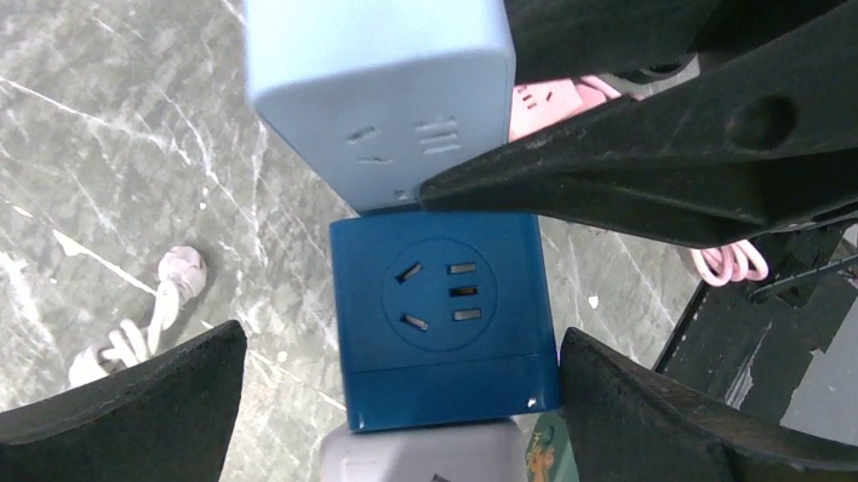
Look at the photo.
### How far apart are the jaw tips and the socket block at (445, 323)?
1.6 cm

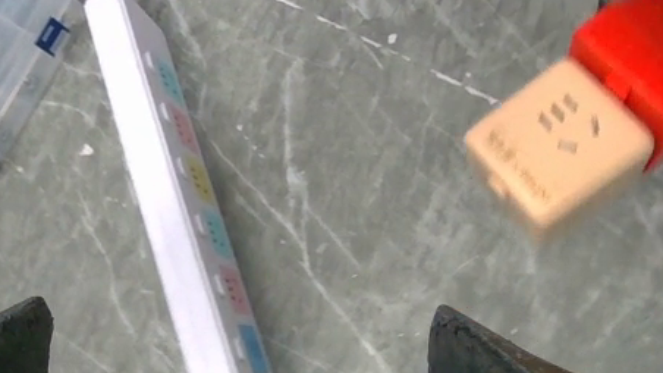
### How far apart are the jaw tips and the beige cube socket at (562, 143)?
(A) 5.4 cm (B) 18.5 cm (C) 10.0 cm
(B) 18.5 cm

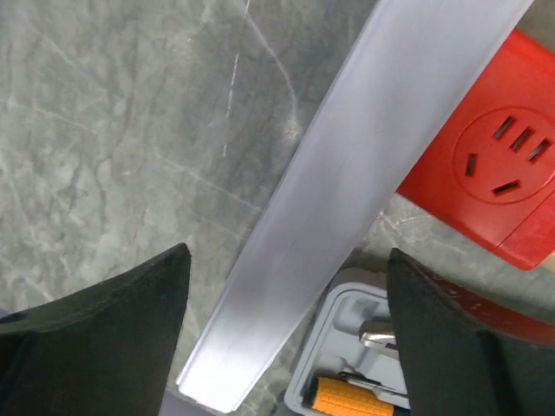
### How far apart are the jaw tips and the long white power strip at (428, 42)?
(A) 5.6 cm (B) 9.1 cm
(B) 9.1 cm

